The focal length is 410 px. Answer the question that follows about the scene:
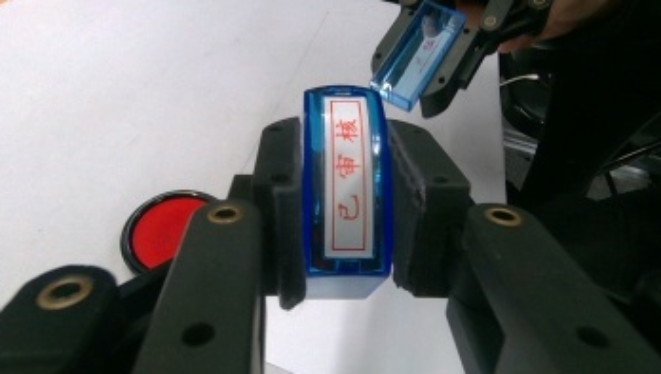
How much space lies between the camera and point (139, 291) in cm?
7.3

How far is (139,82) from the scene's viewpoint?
1.143 ft

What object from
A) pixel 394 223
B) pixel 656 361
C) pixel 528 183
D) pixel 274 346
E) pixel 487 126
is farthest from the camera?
pixel 528 183

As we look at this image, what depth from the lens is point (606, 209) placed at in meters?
0.355

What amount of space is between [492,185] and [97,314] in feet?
1.069

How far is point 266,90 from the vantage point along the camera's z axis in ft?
1.207

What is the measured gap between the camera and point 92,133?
0.303 metres

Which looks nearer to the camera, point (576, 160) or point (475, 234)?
point (475, 234)

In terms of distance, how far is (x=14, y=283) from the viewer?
0.223m

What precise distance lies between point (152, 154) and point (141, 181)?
2.7cm

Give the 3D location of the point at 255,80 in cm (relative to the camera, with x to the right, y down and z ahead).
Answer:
(-6.9, -9.7, 37.5)

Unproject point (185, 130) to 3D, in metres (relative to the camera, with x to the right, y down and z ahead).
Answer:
(-0.115, -0.045, 0.321)

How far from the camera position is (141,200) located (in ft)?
0.893

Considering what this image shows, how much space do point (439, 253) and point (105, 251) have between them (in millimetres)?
224

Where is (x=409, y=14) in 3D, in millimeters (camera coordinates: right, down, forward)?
(38, -83, 201)

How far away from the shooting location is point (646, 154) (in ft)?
2.569

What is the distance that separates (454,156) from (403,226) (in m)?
0.274

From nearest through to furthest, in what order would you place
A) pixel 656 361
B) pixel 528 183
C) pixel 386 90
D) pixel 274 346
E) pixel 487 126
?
pixel 656 361
pixel 386 90
pixel 274 346
pixel 487 126
pixel 528 183

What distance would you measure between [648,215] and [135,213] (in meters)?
0.397

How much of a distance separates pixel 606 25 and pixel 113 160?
34.8cm

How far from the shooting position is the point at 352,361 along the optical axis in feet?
0.745

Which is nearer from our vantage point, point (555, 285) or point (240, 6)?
point (555, 285)
